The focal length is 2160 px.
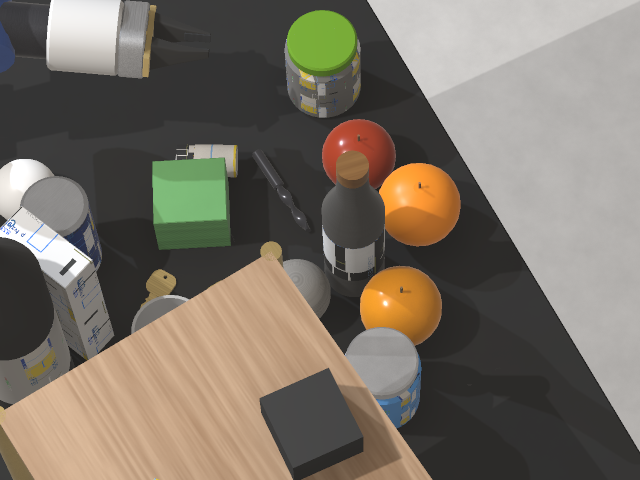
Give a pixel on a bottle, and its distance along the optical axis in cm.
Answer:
(353, 227), 201.1 cm

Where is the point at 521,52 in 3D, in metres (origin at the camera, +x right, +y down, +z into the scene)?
(0.304, -0.283, 3.253)

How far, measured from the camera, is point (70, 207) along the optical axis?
2.06 m

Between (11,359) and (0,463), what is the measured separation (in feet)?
0.54

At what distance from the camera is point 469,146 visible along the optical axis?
3.19m

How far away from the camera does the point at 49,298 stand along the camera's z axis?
76.77 inches

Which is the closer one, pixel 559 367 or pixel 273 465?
pixel 273 465

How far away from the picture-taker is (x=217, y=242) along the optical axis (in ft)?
7.10

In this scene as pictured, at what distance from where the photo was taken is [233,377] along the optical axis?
1.78m

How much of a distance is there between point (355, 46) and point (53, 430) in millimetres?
579

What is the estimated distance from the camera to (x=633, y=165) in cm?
316.9

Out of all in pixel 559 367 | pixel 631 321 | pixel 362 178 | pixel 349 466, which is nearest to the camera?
pixel 349 466

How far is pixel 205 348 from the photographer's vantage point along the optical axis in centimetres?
179.4

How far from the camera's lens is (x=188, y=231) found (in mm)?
2137

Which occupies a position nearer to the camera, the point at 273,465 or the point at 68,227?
the point at 273,465

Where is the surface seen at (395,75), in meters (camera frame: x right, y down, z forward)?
(0.079, -0.172, 2.251)

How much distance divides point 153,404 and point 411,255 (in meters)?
0.47

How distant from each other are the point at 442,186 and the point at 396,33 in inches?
46.64
